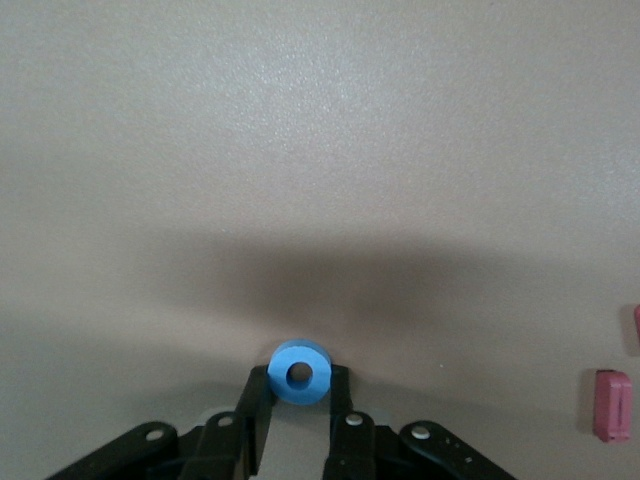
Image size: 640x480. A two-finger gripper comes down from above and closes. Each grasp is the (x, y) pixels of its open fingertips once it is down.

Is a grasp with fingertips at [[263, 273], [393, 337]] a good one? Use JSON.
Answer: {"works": false, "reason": "misses"}

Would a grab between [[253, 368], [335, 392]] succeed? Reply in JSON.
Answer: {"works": true}

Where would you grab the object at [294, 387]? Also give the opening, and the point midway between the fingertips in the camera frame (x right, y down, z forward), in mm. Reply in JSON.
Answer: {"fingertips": [[245, 358], [352, 377]], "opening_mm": 44, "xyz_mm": [-10, 50, 156]}

